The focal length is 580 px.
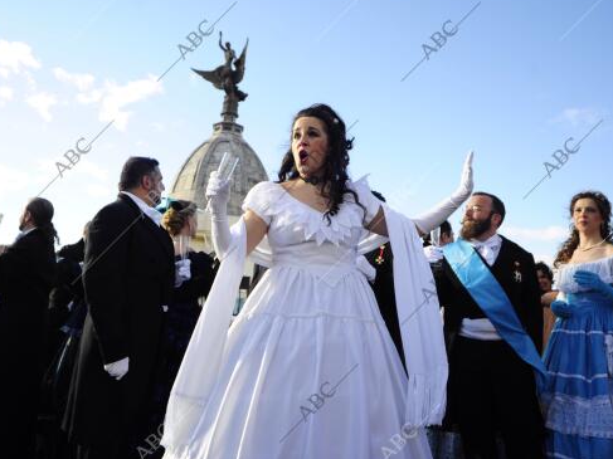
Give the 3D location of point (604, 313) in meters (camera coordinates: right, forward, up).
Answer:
(2.15, 4.30, -0.61)

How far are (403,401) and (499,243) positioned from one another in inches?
83.0

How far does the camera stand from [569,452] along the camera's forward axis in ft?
12.9

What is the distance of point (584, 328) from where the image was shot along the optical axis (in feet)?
14.1

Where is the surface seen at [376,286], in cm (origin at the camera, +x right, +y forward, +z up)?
(52, 436, -42)

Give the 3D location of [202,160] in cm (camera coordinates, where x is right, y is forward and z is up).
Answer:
(-374, 2052, 248)

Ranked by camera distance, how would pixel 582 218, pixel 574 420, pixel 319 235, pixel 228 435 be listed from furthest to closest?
pixel 582 218 → pixel 574 420 → pixel 319 235 → pixel 228 435

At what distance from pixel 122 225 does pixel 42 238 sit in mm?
1238

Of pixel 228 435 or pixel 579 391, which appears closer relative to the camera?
pixel 228 435

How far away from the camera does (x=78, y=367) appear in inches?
129

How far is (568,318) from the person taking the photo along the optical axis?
14.6 feet

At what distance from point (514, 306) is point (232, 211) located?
1535cm

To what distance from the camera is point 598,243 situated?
465cm

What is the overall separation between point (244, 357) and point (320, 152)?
50.0 inches

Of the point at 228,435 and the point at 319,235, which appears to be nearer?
the point at 228,435

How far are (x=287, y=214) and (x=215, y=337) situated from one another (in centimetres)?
74

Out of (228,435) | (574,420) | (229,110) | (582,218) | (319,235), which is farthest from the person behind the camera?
(229,110)

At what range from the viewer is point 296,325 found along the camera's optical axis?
2.75m

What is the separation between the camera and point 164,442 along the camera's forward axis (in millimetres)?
2645

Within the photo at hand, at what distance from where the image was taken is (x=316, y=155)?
329 centimetres

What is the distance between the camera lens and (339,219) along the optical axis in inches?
121

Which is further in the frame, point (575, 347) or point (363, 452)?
point (575, 347)

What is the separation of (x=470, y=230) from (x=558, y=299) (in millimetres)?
883
